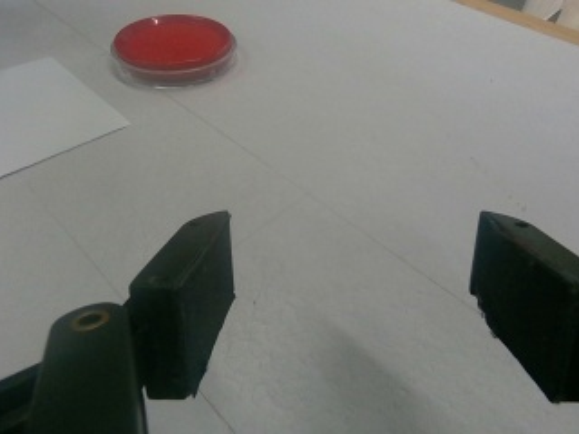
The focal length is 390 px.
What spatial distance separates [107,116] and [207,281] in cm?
18.6

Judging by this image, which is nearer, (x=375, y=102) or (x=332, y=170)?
(x=332, y=170)

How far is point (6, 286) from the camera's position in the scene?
0.156 meters

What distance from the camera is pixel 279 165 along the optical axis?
20.5 centimetres

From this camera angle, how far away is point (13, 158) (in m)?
0.204

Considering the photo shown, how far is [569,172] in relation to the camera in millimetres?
206

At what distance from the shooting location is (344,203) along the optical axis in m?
0.188

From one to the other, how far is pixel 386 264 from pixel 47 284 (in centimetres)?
13.3

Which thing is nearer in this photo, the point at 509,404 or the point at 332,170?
the point at 509,404

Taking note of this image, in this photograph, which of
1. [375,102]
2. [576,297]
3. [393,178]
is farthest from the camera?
[375,102]

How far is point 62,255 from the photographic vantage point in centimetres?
16.6

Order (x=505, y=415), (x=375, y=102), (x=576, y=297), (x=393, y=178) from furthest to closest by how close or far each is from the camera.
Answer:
1. (x=375, y=102)
2. (x=393, y=178)
3. (x=505, y=415)
4. (x=576, y=297)

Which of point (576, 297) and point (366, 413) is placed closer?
point (576, 297)

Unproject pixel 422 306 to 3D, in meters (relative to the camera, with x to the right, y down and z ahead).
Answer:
(0.052, 0.035, 0.151)

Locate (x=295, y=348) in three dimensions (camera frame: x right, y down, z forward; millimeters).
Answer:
(2, 47, 140)

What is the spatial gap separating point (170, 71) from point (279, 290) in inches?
6.30

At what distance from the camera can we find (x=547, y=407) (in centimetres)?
12.6

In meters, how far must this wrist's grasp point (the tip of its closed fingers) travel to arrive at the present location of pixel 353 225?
0.068

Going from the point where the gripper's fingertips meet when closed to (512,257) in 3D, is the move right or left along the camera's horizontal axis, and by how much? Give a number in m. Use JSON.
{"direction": "right", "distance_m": 0.029}

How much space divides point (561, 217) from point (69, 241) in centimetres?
22.6

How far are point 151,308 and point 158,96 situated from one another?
0.205 m

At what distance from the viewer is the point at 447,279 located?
0.160 m

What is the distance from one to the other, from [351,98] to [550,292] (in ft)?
0.667

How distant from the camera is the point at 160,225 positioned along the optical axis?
0.581 feet

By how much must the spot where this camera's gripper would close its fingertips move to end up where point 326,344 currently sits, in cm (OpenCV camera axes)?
(-0.4, 4.0, 3.0)

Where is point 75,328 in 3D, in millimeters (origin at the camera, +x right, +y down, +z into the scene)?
(-35, 18, 66)

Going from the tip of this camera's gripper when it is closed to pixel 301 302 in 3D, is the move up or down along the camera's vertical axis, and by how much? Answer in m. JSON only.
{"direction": "down", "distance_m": 0.027}
